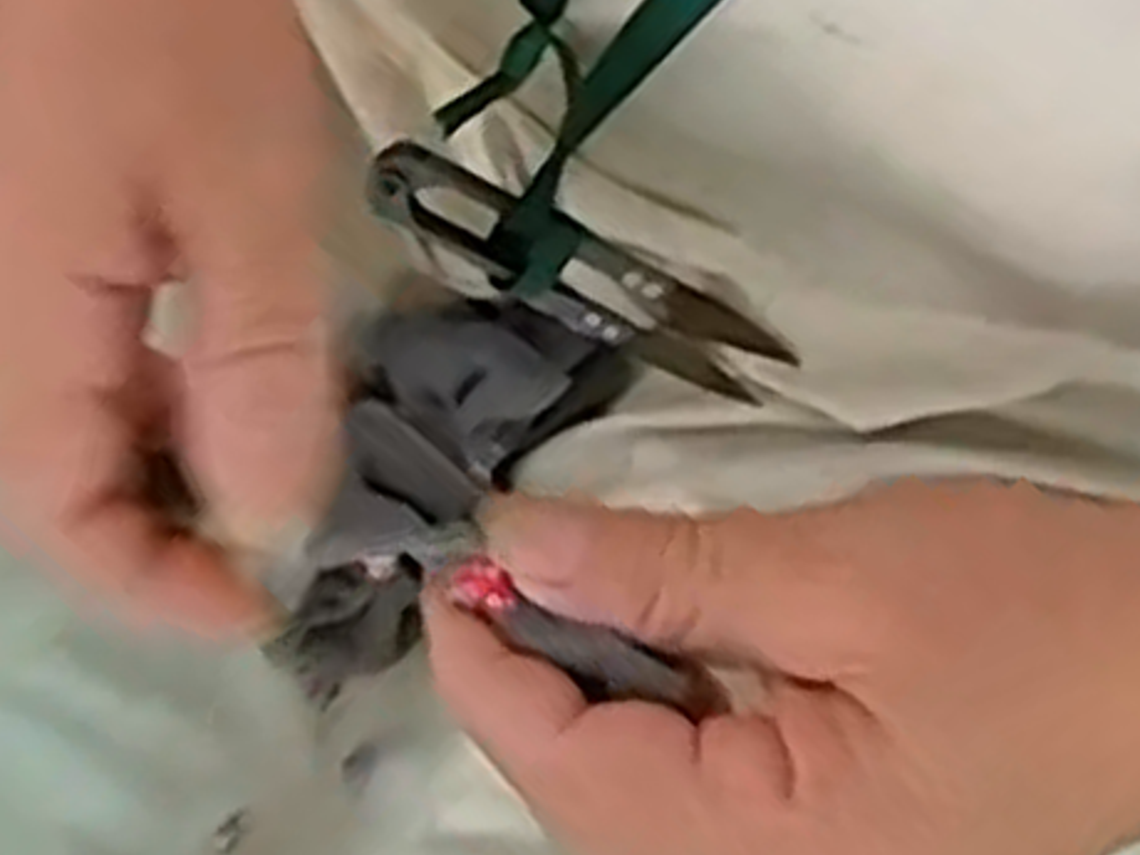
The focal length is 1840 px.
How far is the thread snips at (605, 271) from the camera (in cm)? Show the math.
Endpoints: (373, 156), (795, 363)
Physical size ≈ 10.3 cm
Size in pixels = √((795 − 373)² + (363 − 156)²) = 470 px
Distance from the camera = focal length × physical size / size in pixels = 1840 × 10.3 / 470 = 40.3 cm
